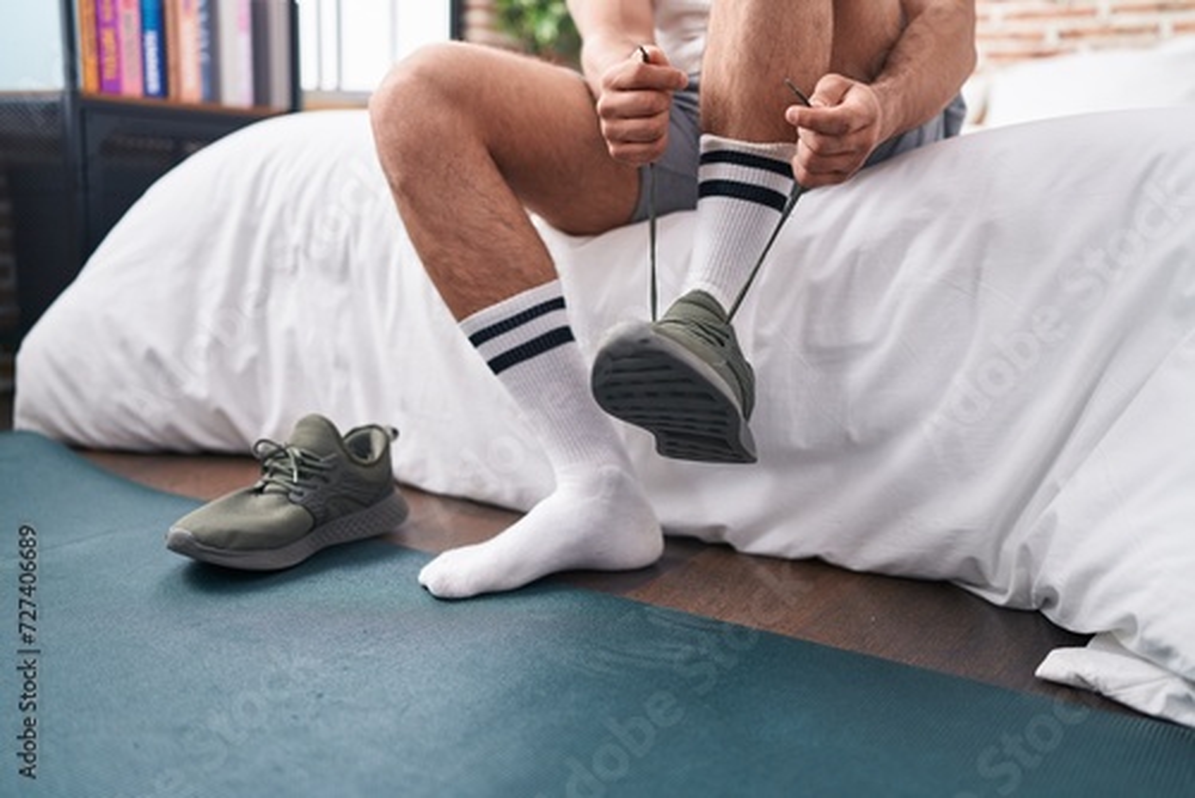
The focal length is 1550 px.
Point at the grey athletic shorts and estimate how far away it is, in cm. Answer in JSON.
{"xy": [689, 151], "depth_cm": 163.5}
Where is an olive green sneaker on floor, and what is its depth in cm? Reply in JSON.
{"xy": [299, 500], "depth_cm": 163.4}
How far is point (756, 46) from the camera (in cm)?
142.5
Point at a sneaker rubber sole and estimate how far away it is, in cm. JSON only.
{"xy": [302, 545], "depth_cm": 161.8}
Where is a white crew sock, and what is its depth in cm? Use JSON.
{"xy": [572, 452], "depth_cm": 157.0}
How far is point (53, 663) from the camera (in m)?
1.365
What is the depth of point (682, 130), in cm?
161.7
